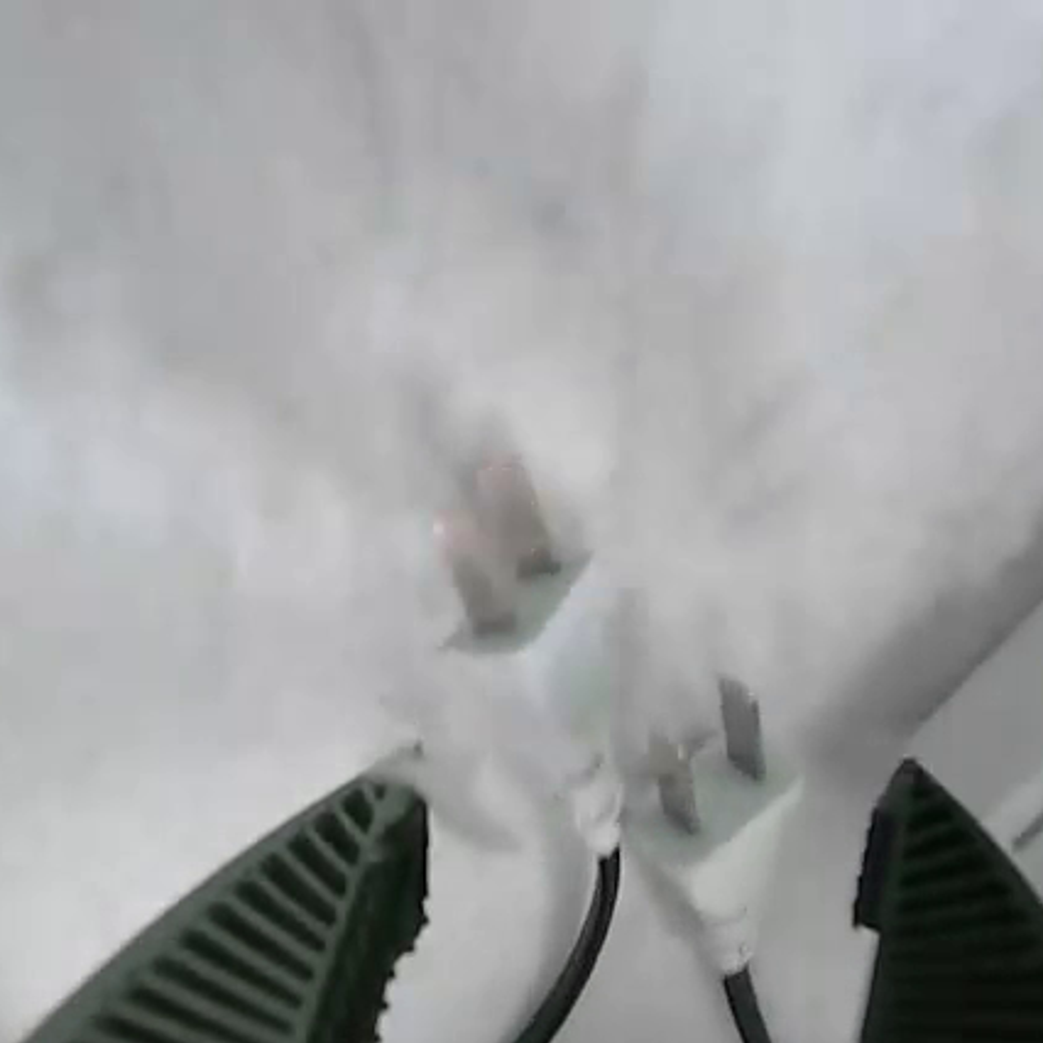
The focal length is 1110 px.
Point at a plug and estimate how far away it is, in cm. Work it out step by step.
Position in the image: (706, 838)
Edges: (649, 803), (780, 841)
Size in pixels = sqrt((780 - 649)^2 + (841 - 803)^2) = 136 px
True size: about 2.1 cm
Distance = focal length * true size / size in pixels = 1110 * 2.1 / 136 = 17.1 cm
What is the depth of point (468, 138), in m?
0.12
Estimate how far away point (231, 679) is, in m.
0.17
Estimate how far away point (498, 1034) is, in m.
0.20
